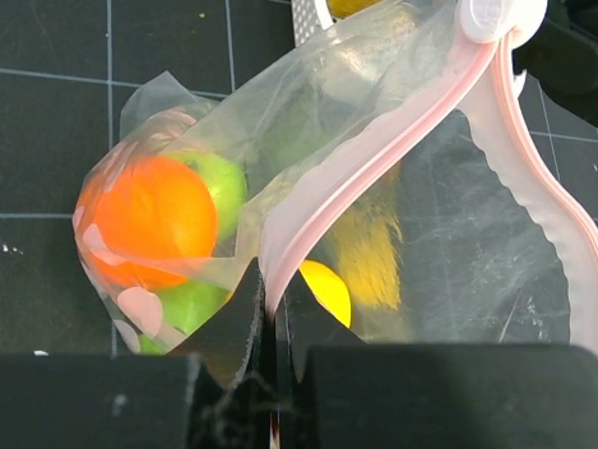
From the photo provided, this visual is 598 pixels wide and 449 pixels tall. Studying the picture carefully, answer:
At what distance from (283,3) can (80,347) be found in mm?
358

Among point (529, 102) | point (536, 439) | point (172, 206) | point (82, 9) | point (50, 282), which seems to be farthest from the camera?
point (529, 102)

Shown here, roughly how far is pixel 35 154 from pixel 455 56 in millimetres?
325

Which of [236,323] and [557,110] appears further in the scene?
[557,110]

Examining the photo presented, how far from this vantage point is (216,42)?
43.8 cm

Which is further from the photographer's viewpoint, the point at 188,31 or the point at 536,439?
the point at 188,31

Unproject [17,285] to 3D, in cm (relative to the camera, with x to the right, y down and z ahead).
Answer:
(-18.9, 4.0, 32.8)

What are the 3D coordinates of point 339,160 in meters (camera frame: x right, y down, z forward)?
(0.009, -0.015, 0.117)

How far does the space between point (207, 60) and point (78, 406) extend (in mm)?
432

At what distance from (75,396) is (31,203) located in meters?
0.356

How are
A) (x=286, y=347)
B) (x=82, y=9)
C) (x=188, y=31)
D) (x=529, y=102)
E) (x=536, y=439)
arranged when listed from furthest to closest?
(x=529, y=102), (x=188, y=31), (x=82, y=9), (x=286, y=347), (x=536, y=439)

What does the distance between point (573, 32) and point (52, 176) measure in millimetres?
344

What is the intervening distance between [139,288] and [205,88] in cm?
21.0

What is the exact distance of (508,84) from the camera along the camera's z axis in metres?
0.120

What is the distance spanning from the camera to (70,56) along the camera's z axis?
0.376m

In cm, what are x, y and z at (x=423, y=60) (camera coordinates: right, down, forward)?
(3.1, -4.1, 12.5)

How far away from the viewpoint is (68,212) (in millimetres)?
353

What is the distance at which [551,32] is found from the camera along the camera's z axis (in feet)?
0.925

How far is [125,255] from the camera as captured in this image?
27.9cm

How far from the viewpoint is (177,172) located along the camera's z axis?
0.275 meters

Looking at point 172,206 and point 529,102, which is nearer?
point 172,206

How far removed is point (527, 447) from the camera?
0.031m

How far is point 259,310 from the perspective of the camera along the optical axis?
0.355 ft
